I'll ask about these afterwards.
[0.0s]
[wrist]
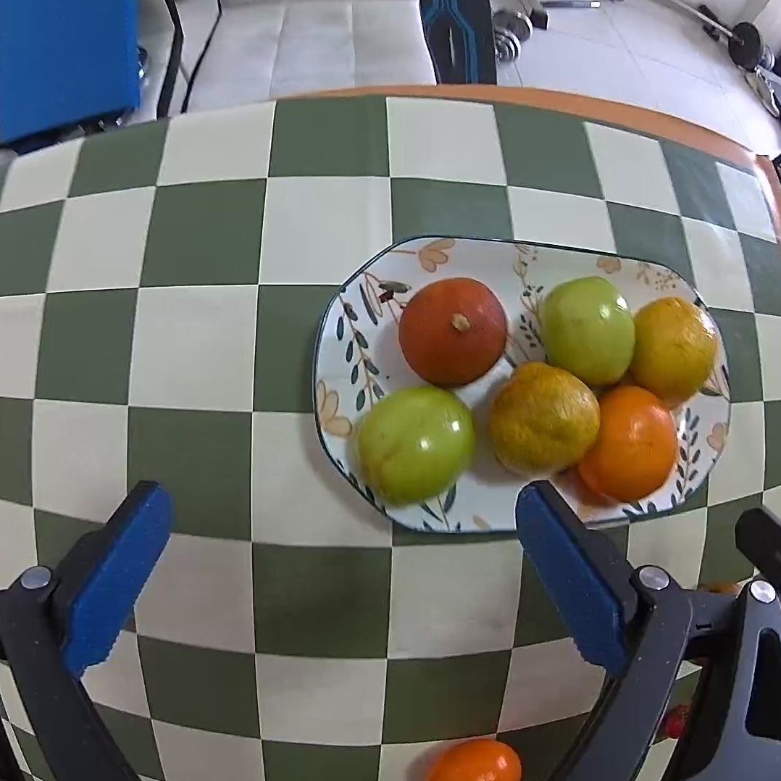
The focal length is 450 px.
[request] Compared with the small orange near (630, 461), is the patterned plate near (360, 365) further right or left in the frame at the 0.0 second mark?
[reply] left
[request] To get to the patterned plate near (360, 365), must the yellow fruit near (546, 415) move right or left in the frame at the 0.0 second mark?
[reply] left
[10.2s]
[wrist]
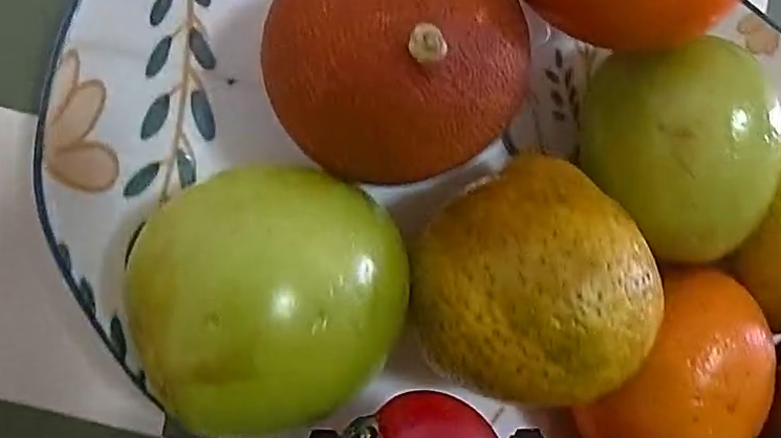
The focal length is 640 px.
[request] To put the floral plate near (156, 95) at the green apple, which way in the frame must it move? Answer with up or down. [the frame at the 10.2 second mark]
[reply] down
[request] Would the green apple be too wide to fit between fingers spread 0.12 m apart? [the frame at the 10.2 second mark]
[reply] no
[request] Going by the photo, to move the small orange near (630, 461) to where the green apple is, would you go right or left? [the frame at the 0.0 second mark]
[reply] left
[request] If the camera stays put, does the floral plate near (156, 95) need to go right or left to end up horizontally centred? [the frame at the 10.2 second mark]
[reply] right
